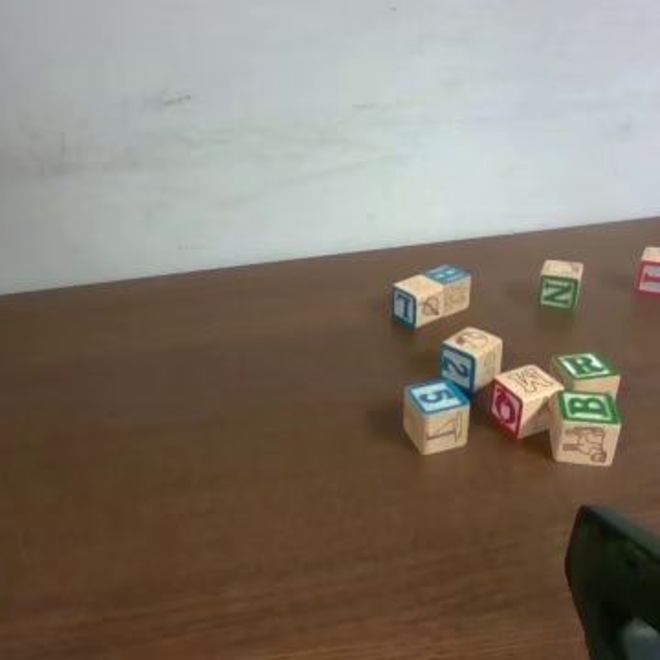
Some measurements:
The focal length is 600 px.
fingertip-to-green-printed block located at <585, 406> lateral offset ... Right by 6.9 inches
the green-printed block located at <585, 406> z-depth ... 13.4 inches
